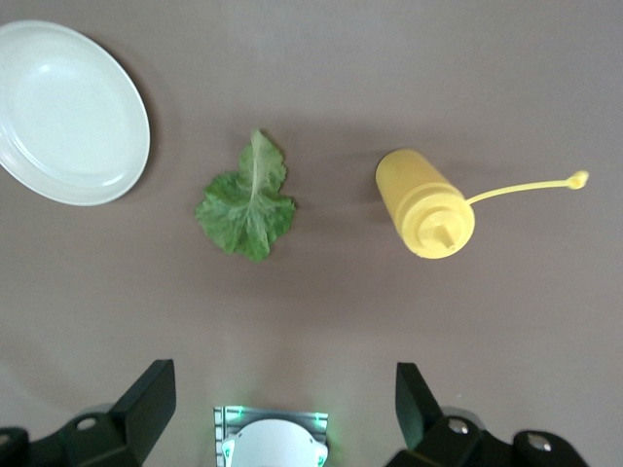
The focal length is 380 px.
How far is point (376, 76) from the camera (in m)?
0.418
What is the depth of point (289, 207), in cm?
47.8
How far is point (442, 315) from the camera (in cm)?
55.2
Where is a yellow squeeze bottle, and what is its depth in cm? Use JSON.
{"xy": [431, 213], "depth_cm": 30.6}
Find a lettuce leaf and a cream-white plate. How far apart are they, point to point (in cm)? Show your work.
Lettuce leaf: pixel (243, 213), depth ≈ 47.3 cm
Cream-white plate: pixel (74, 124), depth ≈ 44.4 cm
Difference in the image plane ≈ 22.3 cm
Depth difference = 47.3 - 44.4 = 2.9 cm
Total distance = √(difference in the image plane² + depth difference²) = √(22.3² + 2.9²) = 22.5 cm
